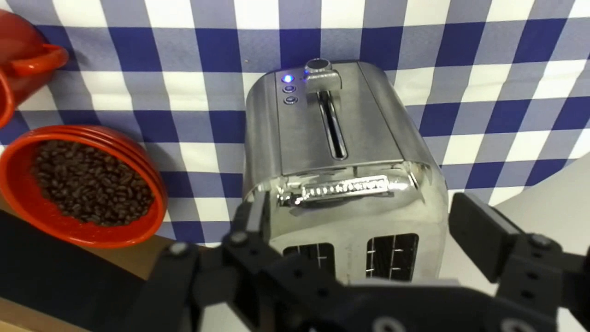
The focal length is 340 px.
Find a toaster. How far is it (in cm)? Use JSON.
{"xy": [341, 162], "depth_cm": 22.0}
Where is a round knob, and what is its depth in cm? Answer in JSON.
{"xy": [318, 65], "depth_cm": 29.6}
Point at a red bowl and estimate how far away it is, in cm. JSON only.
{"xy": [86, 234], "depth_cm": 39.9}
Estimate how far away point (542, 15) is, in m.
0.323
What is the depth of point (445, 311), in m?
0.087
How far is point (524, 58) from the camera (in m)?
0.346
